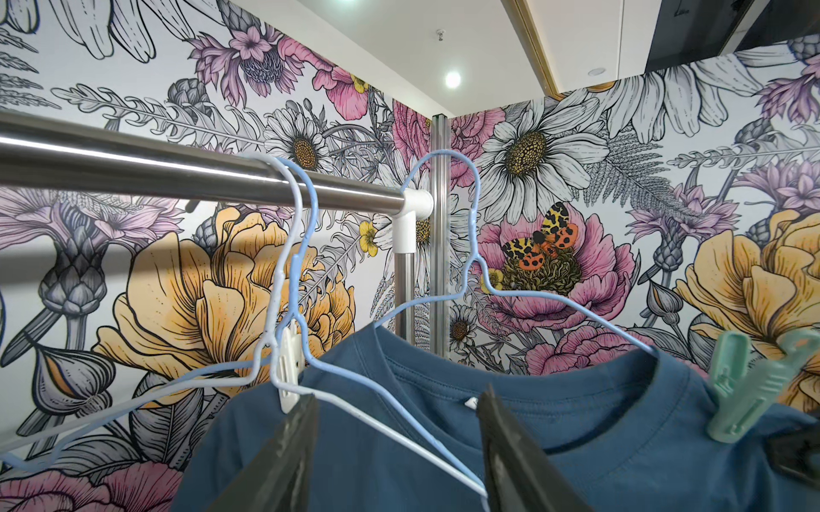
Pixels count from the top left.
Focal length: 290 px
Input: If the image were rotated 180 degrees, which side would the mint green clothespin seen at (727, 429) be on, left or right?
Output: left
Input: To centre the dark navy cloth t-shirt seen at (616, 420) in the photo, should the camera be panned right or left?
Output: right
